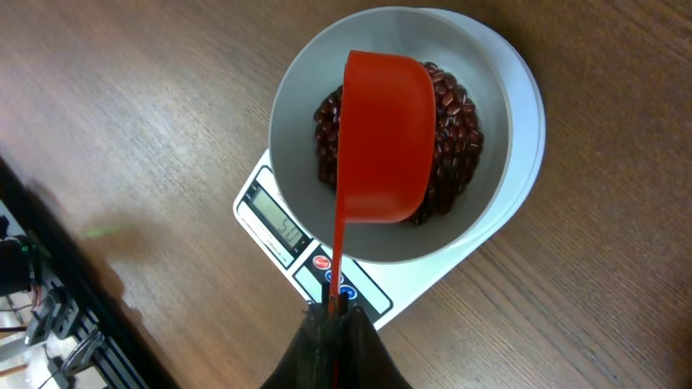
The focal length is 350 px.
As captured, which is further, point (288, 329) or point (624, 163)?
point (288, 329)

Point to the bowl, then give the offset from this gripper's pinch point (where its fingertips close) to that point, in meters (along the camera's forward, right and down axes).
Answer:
(289, 103), offset (0.095, -0.029, -0.084)

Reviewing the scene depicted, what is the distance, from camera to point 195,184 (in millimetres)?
332

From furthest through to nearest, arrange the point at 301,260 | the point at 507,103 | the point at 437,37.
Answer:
the point at 301,260
the point at 437,37
the point at 507,103

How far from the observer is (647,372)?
205 mm

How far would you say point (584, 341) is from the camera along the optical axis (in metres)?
0.216

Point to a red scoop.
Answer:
[385,136]

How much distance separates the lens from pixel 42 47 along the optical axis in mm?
403

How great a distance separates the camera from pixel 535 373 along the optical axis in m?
0.229

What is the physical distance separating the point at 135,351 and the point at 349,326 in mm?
418

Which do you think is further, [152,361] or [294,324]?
[152,361]

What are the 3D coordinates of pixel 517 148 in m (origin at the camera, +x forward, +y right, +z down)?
(0.183, 0.091, -0.024)

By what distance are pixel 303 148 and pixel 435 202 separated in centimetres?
8.1

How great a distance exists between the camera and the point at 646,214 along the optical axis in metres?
0.197

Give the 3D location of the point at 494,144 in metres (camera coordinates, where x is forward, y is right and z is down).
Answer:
(0.169, 0.073, -0.024)

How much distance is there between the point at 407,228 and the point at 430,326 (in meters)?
0.099

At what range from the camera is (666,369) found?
0.201 metres

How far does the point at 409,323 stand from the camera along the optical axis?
0.261 metres

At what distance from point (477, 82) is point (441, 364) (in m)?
0.198
